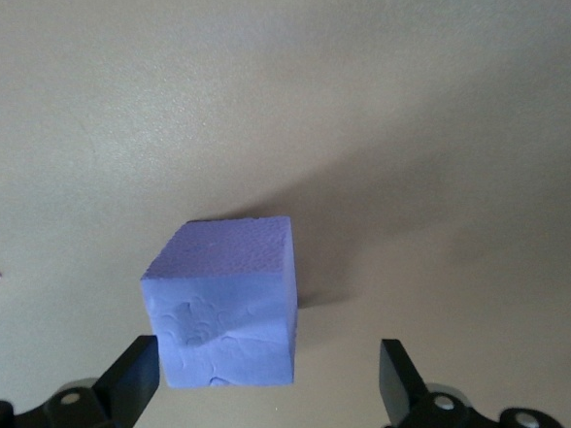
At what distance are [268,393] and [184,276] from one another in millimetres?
135

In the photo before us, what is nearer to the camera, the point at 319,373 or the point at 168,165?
the point at 168,165

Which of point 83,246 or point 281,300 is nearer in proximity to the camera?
point 281,300

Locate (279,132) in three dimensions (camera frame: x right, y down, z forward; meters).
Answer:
(-0.003, -0.040, 0.187)

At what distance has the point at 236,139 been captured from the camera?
0.620 ft

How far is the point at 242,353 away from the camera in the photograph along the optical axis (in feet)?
0.530

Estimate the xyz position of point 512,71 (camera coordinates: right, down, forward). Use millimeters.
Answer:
(104, -66, 170)

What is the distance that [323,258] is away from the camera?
0.209 metres

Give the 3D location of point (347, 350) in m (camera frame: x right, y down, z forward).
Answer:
(0.038, 0.084, 0.229)

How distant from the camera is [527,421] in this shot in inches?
3.66

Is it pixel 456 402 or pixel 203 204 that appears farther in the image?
pixel 203 204

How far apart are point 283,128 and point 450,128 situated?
0.266 feet

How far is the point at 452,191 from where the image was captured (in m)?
0.191

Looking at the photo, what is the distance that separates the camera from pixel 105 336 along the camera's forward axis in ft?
0.774

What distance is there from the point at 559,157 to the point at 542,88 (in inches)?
1.41

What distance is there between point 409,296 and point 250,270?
0.109 metres

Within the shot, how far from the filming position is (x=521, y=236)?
7.74 inches

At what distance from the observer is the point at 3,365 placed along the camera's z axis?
24.9 centimetres

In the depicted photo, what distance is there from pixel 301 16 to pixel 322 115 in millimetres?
45

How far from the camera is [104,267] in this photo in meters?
0.219

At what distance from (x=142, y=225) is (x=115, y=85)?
0.073 metres

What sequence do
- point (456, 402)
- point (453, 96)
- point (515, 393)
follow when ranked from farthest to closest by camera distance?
point (515, 393)
point (453, 96)
point (456, 402)

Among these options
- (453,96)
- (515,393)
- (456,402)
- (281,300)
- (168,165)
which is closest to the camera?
(456,402)
